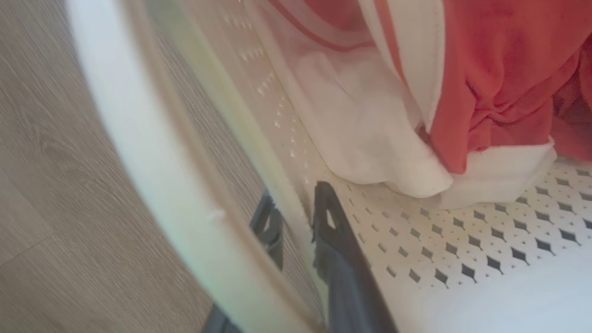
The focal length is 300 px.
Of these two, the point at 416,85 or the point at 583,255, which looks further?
the point at 583,255

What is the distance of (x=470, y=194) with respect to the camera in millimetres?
150

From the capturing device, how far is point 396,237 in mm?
148

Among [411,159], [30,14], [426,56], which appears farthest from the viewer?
[30,14]

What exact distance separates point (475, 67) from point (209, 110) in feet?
0.86

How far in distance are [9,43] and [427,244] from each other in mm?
433

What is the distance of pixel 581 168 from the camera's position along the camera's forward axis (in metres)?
0.15

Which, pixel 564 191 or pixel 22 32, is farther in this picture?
pixel 22 32

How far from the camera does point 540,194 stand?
15.1 cm

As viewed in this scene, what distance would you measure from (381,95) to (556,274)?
0.363 feet

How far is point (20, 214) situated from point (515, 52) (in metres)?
0.51

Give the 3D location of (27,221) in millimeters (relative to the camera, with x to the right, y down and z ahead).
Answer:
(-331, 68, 369)

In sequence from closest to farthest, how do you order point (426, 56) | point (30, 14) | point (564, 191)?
point (426, 56) → point (564, 191) → point (30, 14)

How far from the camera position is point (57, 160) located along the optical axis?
1.137 ft

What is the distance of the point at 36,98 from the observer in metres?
0.32

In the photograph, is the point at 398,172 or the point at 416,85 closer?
the point at 416,85

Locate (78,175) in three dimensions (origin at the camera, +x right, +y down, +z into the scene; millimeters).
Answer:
(-256, 10, 353)

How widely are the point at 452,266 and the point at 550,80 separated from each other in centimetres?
9.8

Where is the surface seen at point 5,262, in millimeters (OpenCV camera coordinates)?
(-376, 124, 386)

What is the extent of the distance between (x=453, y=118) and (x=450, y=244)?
2.77 inches

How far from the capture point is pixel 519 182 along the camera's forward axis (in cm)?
14.6

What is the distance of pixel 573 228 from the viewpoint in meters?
0.14

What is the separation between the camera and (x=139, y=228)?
0.38 metres
